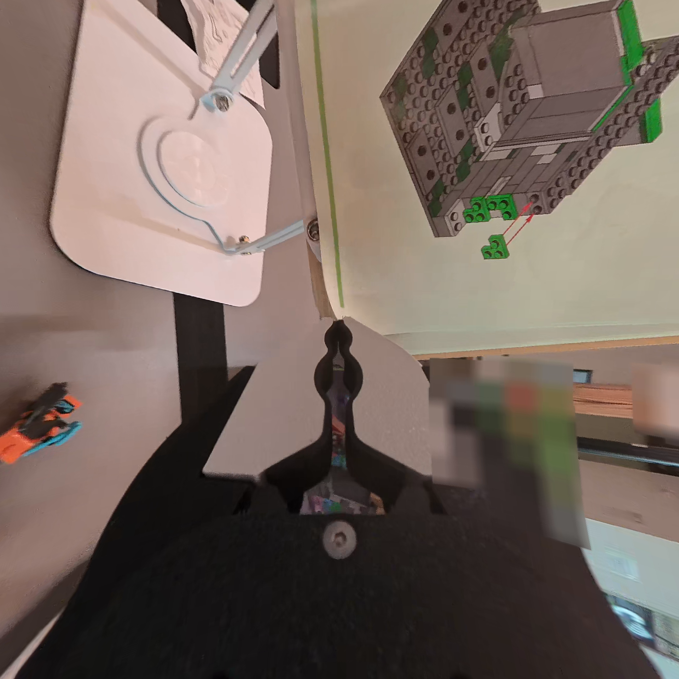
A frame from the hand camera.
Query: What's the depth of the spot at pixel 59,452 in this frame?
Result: ~0.190 meters
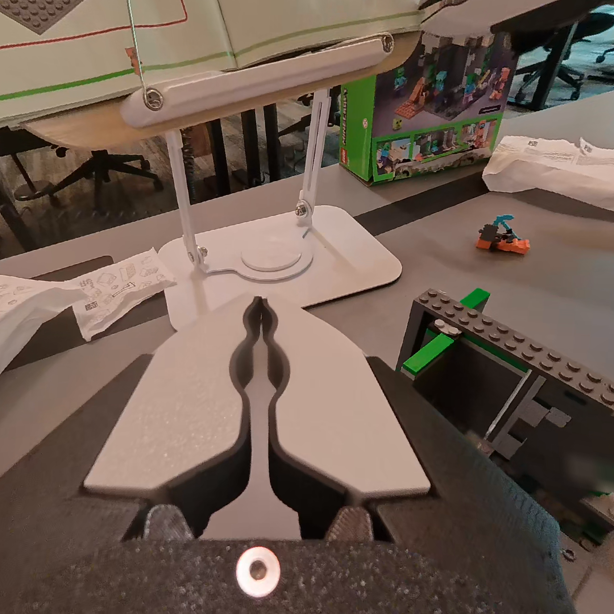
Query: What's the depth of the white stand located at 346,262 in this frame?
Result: ~0.371 meters
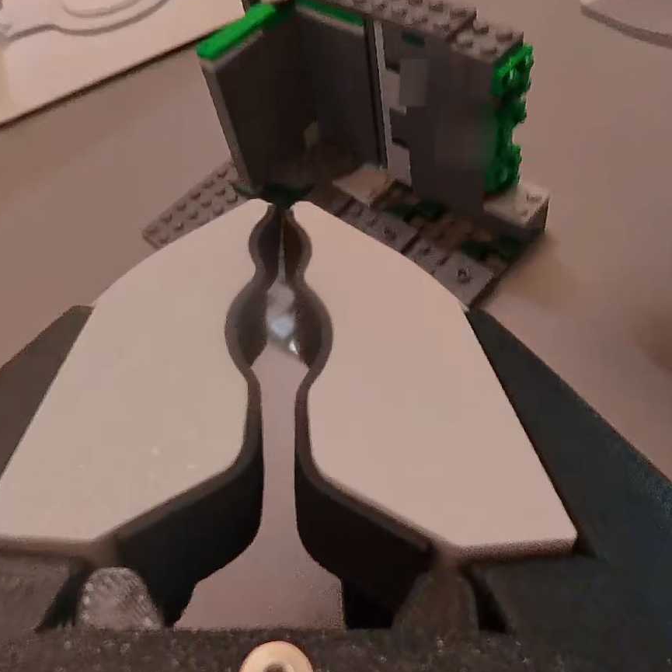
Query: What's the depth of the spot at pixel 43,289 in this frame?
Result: ~0.249 meters
